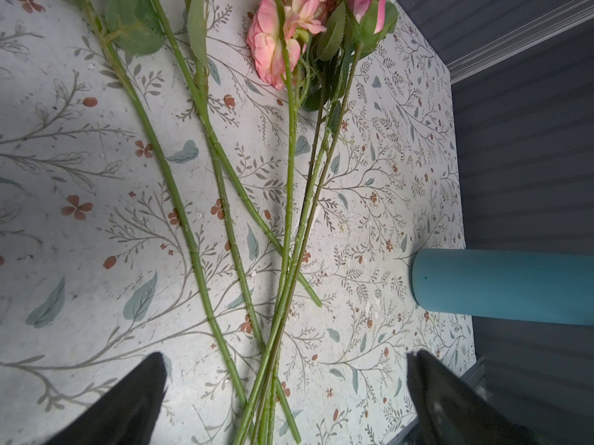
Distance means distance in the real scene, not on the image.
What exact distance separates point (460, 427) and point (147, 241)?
184mm

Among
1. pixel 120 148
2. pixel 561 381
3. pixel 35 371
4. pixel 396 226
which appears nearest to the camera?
pixel 35 371

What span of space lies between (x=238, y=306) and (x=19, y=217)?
0.483 ft

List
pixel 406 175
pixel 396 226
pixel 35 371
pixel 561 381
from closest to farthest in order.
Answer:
1. pixel 35 371
2. pixel 396 226
3. pixel 406 175
4. pixel 561 381

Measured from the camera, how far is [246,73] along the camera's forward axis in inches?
9.43

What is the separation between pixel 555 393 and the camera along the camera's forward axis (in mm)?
551

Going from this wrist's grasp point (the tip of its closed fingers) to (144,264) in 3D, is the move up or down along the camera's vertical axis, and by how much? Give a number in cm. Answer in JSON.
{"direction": "up", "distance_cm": 2.4}

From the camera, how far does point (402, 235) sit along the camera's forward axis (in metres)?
0.42

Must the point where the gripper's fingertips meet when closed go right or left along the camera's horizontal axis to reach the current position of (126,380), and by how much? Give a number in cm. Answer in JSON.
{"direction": "left", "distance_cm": 4.8}

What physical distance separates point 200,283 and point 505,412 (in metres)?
0.80

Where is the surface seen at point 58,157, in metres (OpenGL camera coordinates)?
(-0.142, 0.036, -0.142)

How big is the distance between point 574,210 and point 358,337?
585mm

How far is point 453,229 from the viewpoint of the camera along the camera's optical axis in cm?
58.8

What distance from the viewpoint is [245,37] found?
0.799 feet

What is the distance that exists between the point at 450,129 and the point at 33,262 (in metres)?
0.78

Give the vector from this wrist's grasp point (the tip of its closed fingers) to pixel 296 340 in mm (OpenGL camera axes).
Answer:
(3, -60, -157)

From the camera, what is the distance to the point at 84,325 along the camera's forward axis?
14.3 centimetres

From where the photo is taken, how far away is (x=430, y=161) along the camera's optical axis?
0.54 metres

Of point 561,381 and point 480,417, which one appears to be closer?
point 480,417

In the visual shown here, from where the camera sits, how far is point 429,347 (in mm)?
449

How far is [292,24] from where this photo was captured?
0.709 ft

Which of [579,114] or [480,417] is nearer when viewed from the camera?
[480,417]

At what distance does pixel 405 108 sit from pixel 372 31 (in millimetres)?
264

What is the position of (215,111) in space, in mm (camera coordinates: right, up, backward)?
(-71, 90, -215)

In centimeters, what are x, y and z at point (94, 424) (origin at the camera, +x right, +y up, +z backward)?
(-5.0, -4.7, -6.0)

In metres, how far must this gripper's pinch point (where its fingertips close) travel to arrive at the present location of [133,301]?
0.12

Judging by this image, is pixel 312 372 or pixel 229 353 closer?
pixel 229 353
